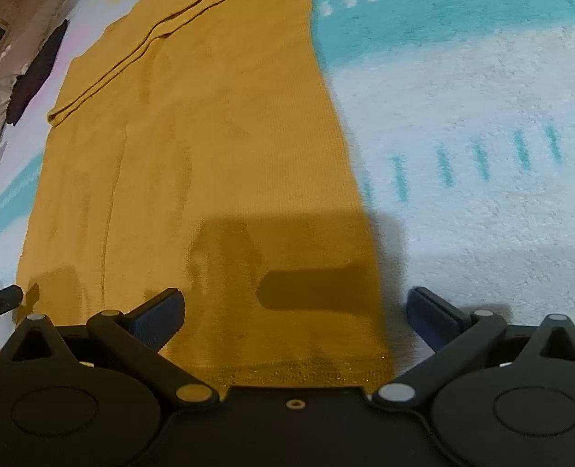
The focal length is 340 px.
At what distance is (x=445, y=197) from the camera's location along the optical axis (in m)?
0.132

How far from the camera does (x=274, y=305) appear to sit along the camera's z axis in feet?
0.514

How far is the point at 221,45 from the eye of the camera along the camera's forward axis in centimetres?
23.3

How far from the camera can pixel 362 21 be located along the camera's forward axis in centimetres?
17.9

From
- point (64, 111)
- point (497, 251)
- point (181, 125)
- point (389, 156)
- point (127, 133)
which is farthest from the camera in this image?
point (64, 111)

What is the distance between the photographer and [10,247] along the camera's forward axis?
0.361 meters

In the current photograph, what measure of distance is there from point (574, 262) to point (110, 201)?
0.963 ft

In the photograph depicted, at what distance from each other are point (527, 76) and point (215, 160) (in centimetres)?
17.8

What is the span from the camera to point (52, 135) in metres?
0.368

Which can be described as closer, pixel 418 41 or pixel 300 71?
pixel 418 41

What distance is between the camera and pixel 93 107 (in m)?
0.323

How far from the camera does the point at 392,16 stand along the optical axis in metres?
0.169

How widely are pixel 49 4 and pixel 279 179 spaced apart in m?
1.153

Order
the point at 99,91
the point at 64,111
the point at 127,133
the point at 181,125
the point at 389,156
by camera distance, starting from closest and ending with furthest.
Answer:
the point at 389,156, the point at 181,125, the point at 127,133, the point at 99,91, the point at 64,111

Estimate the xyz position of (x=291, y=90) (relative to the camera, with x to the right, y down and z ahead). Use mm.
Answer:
(2, -81, 185)

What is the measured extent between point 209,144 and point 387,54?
119mm

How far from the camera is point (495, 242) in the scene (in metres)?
0.118

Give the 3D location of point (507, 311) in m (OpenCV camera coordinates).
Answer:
(0.084, 0.031, 0.111)

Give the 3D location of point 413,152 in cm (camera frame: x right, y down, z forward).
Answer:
(5.6, -3.6, 14.3)

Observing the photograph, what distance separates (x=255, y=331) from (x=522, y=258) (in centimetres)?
12.2

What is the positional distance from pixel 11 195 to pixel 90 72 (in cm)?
24.3

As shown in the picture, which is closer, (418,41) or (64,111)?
(418,41)
